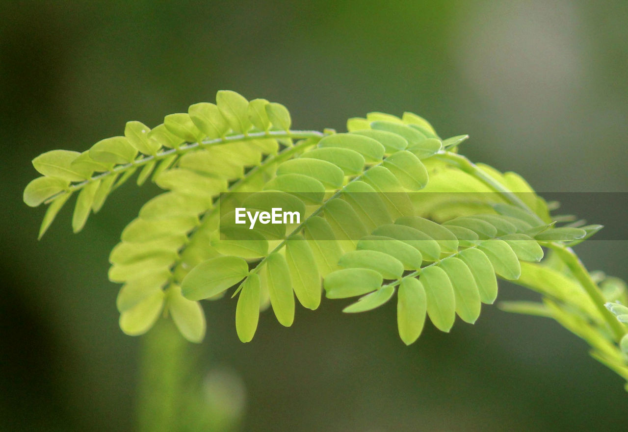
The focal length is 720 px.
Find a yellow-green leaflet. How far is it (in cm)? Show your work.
Pixel: (158, 228)
Endpoints: (121, 234), (197, 221)
Apparent size = √((197 − 121)² + (234 − 221)²) = 77 px
Real size ≈ 1.2 cm
Distance from the camera = focal length × real size / apparent size = 720 × 1.2 / 77 = 11.2 cm
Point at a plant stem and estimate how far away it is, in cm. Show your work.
Pixel: (192, 147)
Endpoints: (45, 202), (322, 132)
Apparent size = √((322 − 45)² + (202 − 132)²) = 286 px
Real size ≈ 4.2 cm
Distance from the camera = focal length × real size / apparent size = 720 × 4.2 / 286 = 10.6 cm
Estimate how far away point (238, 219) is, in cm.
9.2
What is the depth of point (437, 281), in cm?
8.5
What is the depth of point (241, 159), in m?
0.112
